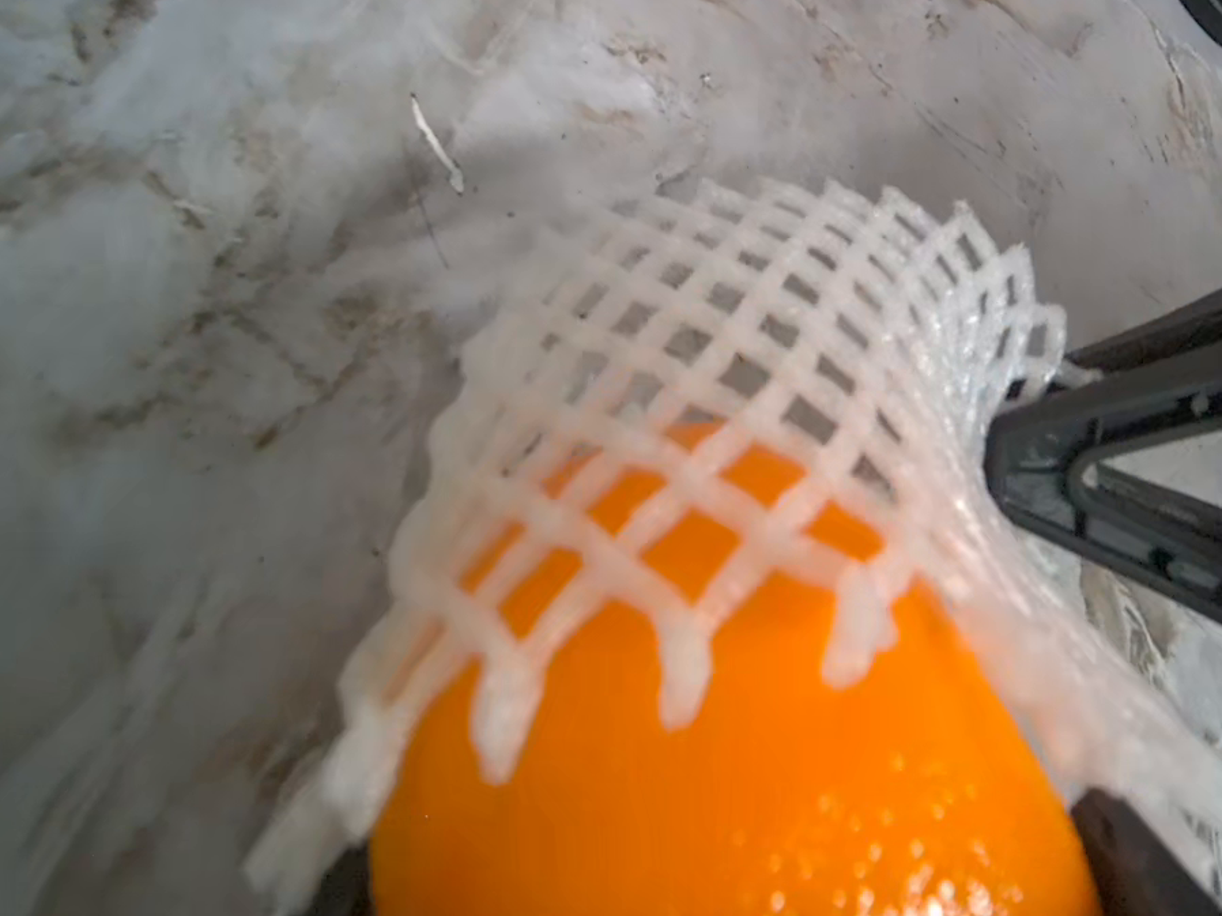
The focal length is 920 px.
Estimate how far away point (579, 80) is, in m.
0.19
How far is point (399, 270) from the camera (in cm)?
15.7
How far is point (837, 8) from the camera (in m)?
0.26
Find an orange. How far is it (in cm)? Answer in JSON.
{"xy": [779, 901], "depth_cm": 6.7}
